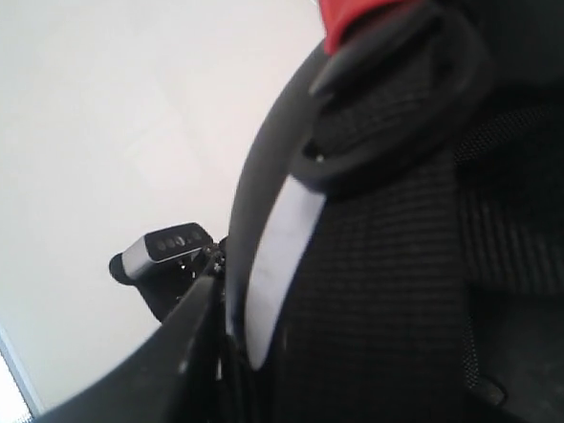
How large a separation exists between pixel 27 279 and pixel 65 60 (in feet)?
1.348

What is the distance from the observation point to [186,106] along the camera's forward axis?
0.861m

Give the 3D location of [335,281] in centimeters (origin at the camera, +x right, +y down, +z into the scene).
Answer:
(0.8, 1.0, 7.2)

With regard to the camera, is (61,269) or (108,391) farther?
(61,269)

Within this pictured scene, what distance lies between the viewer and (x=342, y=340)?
6.9 cm

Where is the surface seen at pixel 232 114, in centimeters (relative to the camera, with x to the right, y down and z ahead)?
(-9.0, -17.8, 85.6)

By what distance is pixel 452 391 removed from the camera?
6.2 cm

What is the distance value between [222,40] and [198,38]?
46mm

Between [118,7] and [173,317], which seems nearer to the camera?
[173,317]

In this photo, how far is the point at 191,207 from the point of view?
0.837 m

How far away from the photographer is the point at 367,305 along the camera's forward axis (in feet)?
0.222

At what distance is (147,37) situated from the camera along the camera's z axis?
884 mm

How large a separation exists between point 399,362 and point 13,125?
0.980 meters

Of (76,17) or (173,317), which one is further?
(76,17)

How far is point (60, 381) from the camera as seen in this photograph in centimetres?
82.5

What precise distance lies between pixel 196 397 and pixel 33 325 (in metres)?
0.875

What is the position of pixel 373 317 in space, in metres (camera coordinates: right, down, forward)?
(0.013, 0.015, 0.067)

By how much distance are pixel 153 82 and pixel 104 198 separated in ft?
0.762

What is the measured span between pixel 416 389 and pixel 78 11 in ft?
3.332

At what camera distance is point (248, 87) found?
33.98 inches

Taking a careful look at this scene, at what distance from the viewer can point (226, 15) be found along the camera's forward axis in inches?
34.81
